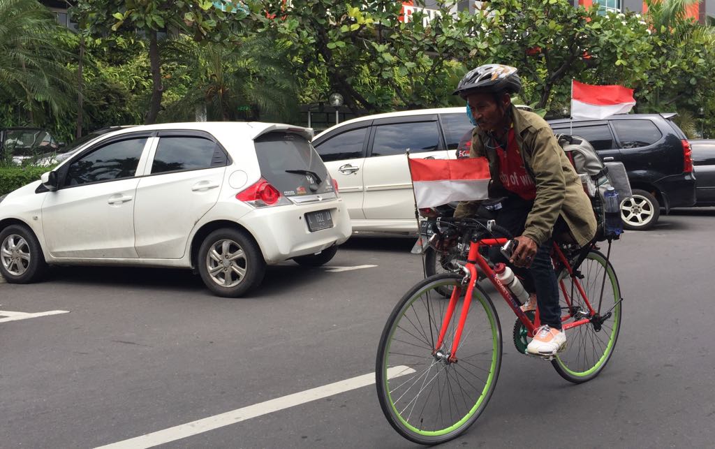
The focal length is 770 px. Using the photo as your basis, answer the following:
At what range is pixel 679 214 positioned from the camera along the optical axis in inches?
570

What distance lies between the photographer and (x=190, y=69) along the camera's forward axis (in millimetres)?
16984

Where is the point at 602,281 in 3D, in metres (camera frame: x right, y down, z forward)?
(1.47, 0.34, 4.63)

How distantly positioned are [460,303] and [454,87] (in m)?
13.8

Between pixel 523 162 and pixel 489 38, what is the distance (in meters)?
12.6

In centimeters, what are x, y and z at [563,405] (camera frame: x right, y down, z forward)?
(109, 96, 409)

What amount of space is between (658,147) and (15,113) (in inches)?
565

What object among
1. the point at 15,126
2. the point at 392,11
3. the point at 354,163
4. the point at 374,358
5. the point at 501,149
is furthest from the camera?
the point at 15,126

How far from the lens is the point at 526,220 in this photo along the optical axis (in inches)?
157

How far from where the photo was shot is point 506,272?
3.80 meters

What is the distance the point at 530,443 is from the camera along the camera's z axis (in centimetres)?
358

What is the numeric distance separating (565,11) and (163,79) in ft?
33.7

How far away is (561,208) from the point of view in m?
3.90

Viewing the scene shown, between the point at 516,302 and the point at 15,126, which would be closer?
the point at 516,302

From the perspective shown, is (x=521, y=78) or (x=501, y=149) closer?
(x=501, y=149)

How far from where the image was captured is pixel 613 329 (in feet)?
15.6

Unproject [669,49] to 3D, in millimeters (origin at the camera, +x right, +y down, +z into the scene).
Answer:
(8740, -4902, 21516)

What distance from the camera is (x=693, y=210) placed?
49.5 feet

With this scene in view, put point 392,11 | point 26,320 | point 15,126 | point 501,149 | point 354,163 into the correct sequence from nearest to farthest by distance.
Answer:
point 501,149 < point 26,320 < point 354,163 < point 392,11 < point 15,126

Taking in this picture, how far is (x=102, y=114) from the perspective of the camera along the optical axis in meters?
20.4

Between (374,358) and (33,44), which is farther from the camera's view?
(33,44)

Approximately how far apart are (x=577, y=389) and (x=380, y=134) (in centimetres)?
567

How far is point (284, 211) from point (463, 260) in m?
3.48
